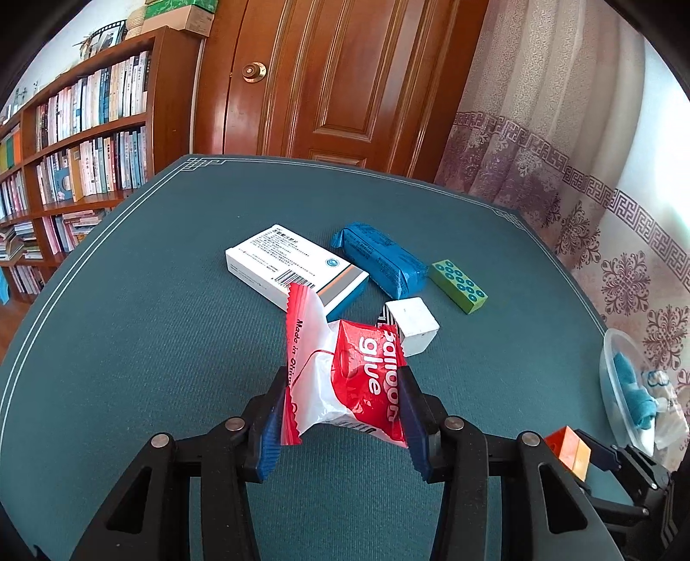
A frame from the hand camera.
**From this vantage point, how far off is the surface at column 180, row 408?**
Roughly 12.3 centimetres

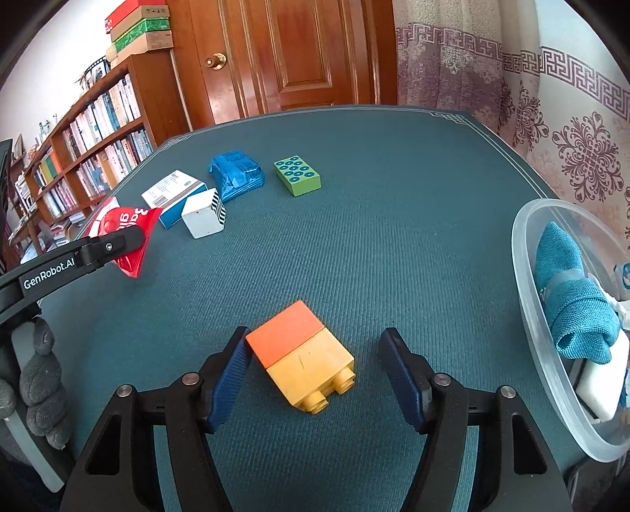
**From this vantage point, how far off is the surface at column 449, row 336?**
Roughly 11.9 centimetres

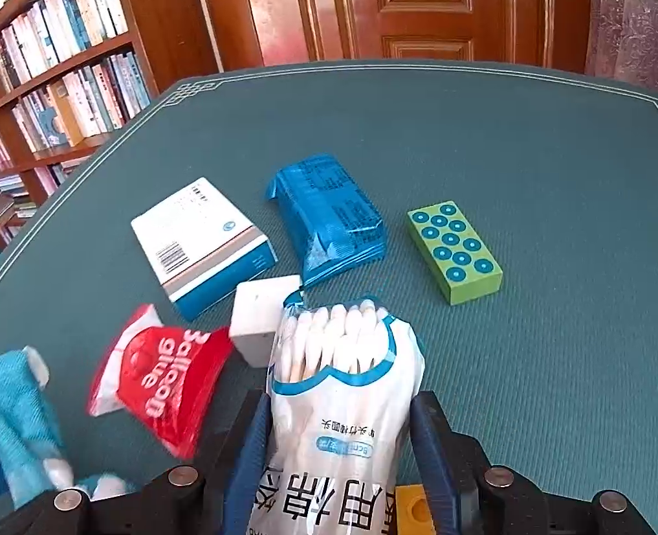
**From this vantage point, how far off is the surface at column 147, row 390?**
Roughly 15.9 centimetres

